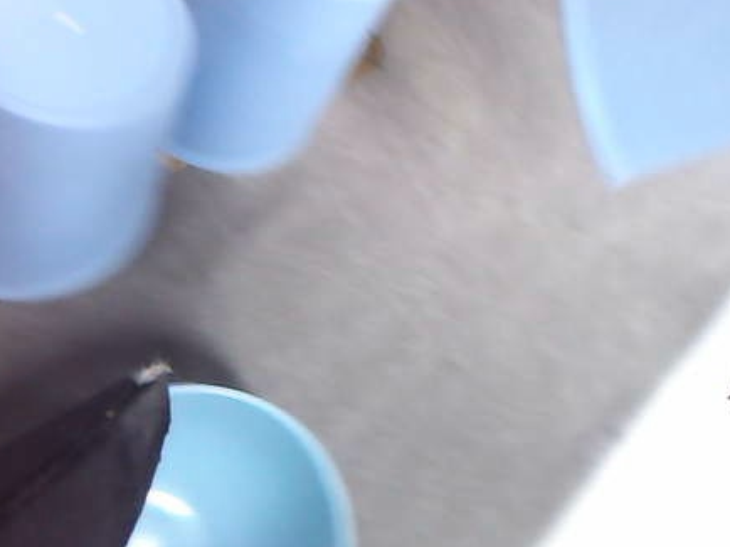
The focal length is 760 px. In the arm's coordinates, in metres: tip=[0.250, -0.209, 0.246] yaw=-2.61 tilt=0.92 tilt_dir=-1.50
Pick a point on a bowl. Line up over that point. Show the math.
Bowl: pixel (243, 505)
Going straight down, the gripper lands at: (179, 487)
Offset right in the picture: about 0.023 m
Offset up in the picture: about -0.006 m
Picture right, in the arm's axes = (cos(yaw), sin(yaw)) = (cos(-2.61), sin(-2.61)) = (-0.862, -0.507)
Picture up, in the arm's axes = (-sin(yaw), cos(yaw)) = (0.507, -0.862)
Move = offset right * picture right + offset up * picture up = 0.023 * (-0.862, -0.507) + (-0.006) * (0.507, -0.862) = (-0.023, -0.006) m
New position = tip + move = (0.250, -0.209) + (-0.023, -0.006) = (0.227, -0.215) m
Distance to move = sqrt((-0.023)^2 + (-0.006)^2) = 0.024 m
Already lined up (within 0.02 m)? 0.024 >= 0.02, so no
